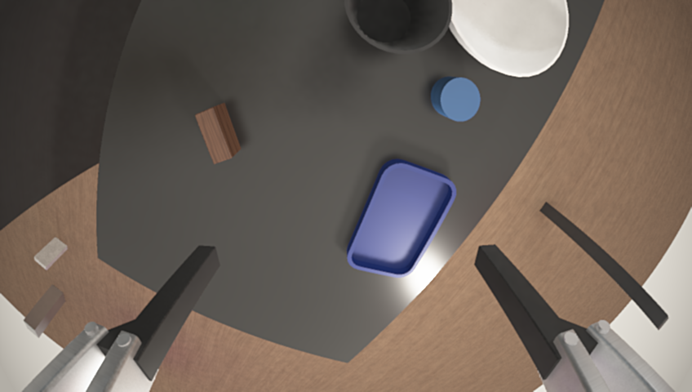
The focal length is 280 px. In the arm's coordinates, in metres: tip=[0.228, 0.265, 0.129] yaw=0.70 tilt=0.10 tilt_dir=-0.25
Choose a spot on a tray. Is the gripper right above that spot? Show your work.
Tray: pixel (400, 219)
Going straight down, the gripper lands at: (335, 131)
Offset right in the picture ≈ 0.082 m
Offset up in the picture ≈ -0.114 m
Picture right, in the arm's axes = (cos(yaw), sin(yaw)) = (cos(0.70), sin(0.70)) = (0.765, 0.644)
Picture up, in the arm's axes = (-sin(yaw), cos(yaw)) = (-0.644, 0.765)
Move = offset right × picture right + offset up × picture up = 0.082 × (0.765, 0.644) + (-0.114) × (-0.644, 0.765) = (0.136, -0.034) m
New position = tip + move = (0.228, 0.265) + (0.136, -0.034) = (0.364, 0.231) m
Length of the move = √(0.136² + (-0.034)²) = 0.140 m
Lined up (within 0.02 m)? 0.140 ≥ 0.02, so no
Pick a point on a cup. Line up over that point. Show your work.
Cup: pixel (400, 23)
Going straight down, the gripper lands at: (335, 131)
Offset right in the picture ≈ 0.070 m
Offset up in the picture ≈ 0.123 m
Picture right, in the arm's axes = (cos(yaw), sin(yaw)) = (cos(0.70), sin(0.70)) = (0.765, 0.644)
Picture up, in the arm's axes = (-sin(yaw), cos(yaw)) = (-0.644, 0.765)
Move = offset right × picture right + offset up × picture up = 0.070 × (0.765, 0.644) + 0.123 × (-0.644, 0.765) = (-0.026, 0.139) m
New position = tip + move = (0.228, 0.265) + (-0.026, 0.139) = (0.202, 0.404) m
Length of the move = √((-0.026)² + 0.139²) = 0.141 m
Lined up already (within 0.02 m)? 0.141 ≥ 0.02, so no
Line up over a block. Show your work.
Block: pixel (218, 133)
Going straight down, the gripper lands at: (335, 131)
Offset right in the picture ≈ -0.122 m
Offset up in the picture ≈ 0.012 m
Picture right, in the arm's axes = (cos(yaw), sin(yaw)) = (cos(0.70), sin(0.70)) = (0.765, 0.644)
Picture up, in the arm's axes = (-sin(yaw), cos(yaw)) = (-0.644, 0.765)
Move = offset right × picture right + offset up × picture up = -0.122 × (0.765, 0.644) + 0.012 × (-0.644, 0.765) = (-0.101, -0.069) m
New position = tip + move = (0.228, 0.265) + (-0.101, -0.069) = (0.127, 0.196) m
Length of the move = √((-0.101)² + (-0.069)²) = 0.122 m
Lined up already (within 0.02 m)? 0.122 ≥ 0.02, so no
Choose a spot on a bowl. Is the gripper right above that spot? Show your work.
Bowl: pixel (512, 33)
Going straight down, the gripper lands at: (335, 131)
Offset right in the picture ≈ 0.211 m
Offset up in the picture ≈ 0.133 m
Picture right, in the arm's axes = (cos(yaw), sin(yaw)) = (cos(0.70), sin(0.70)) = (0.765, 0.644)
Picture up, in the arm's axes = (-sin(yaw), cos(yaw)) = (-0.644, 0.765)
Move = offset right × picture right + offset up × picture up = 0.211 × (0.765, 0.644) + 0.133 × (-0.644, 0.765) = (0.076, 0.238) m
New position = tip + move = (0.228, 0.265) + (0.076, 0.238) = (0.304, 0.503) m
Length of the move = √(0.076² + 0.238²) = 0.250 m
Lined up (within 0.02 m)? 0.250 ≥ 0.02, so no
